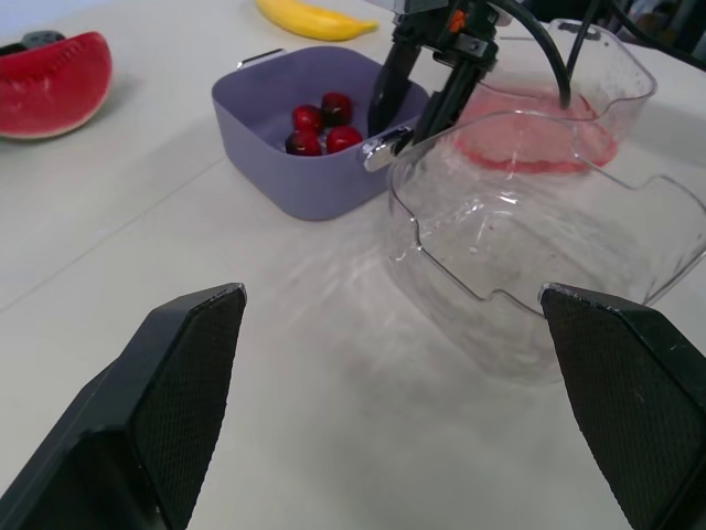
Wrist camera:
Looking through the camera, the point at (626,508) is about 0.070 meters away.
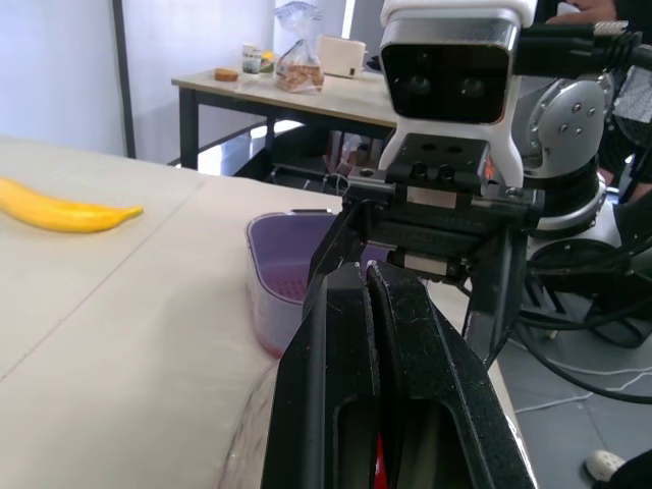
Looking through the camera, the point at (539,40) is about 0.121 meters away.
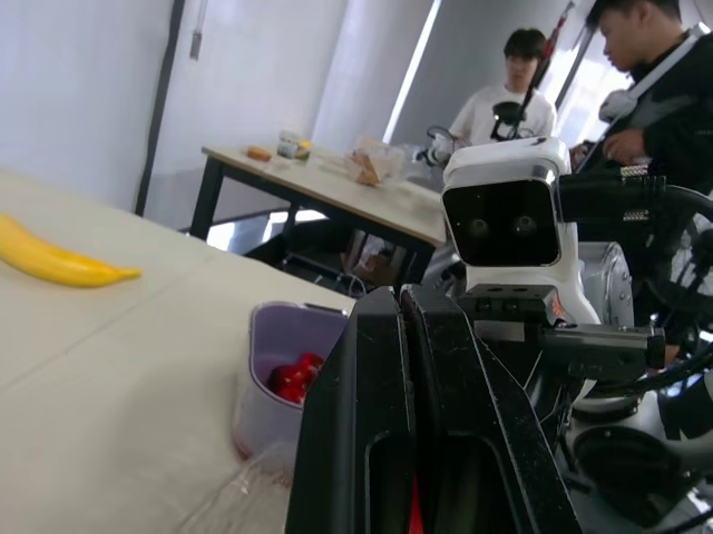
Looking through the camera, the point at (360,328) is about 0.074 meters away.
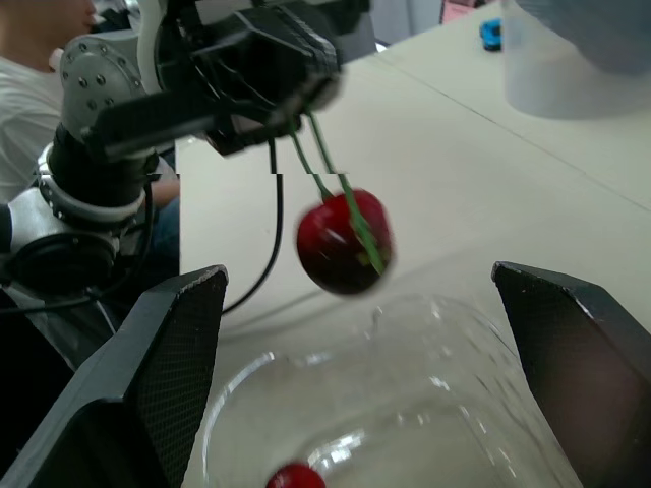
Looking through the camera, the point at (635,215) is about 0.303 meters away.
